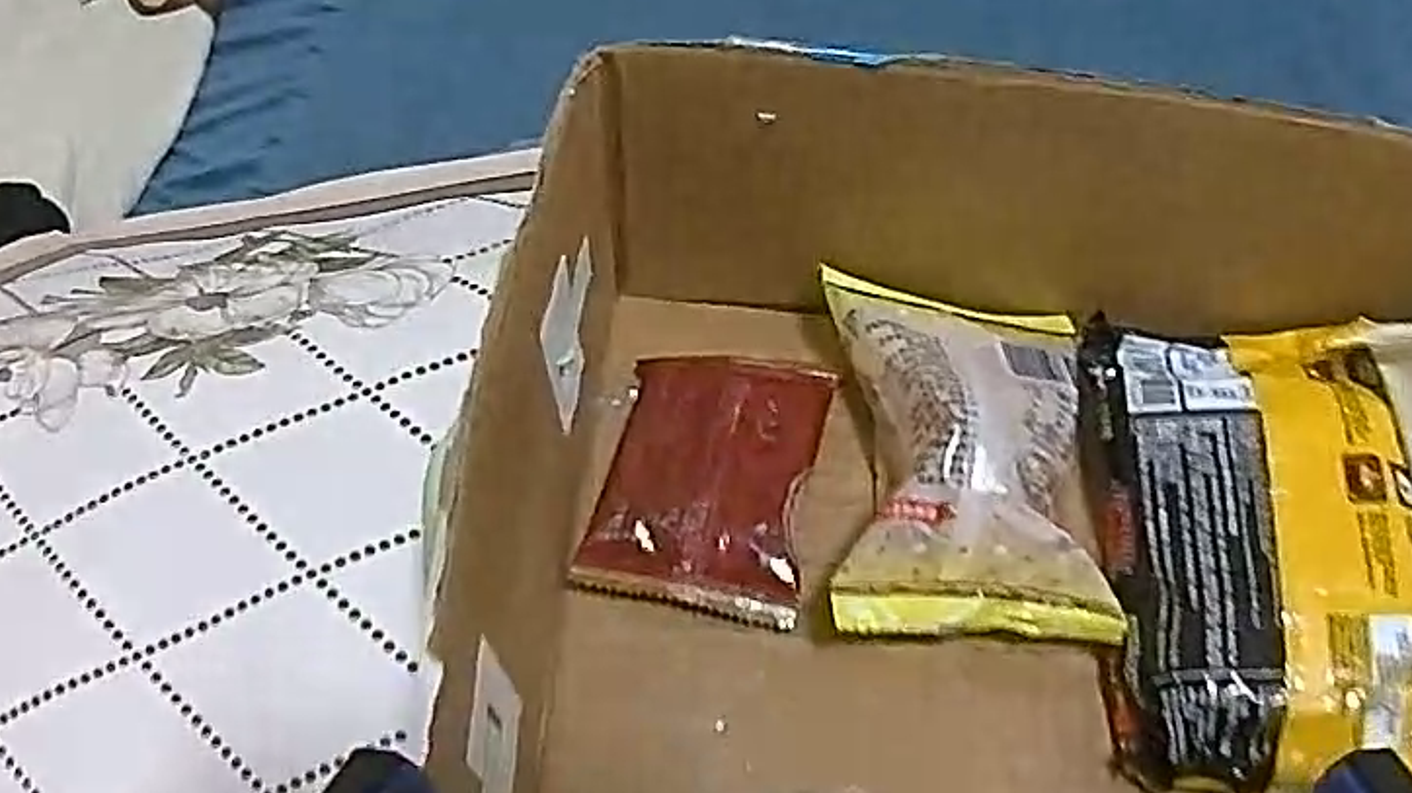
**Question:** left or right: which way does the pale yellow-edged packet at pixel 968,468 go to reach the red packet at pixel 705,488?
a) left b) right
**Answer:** a

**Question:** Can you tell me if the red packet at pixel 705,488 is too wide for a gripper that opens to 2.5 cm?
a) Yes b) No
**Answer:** a

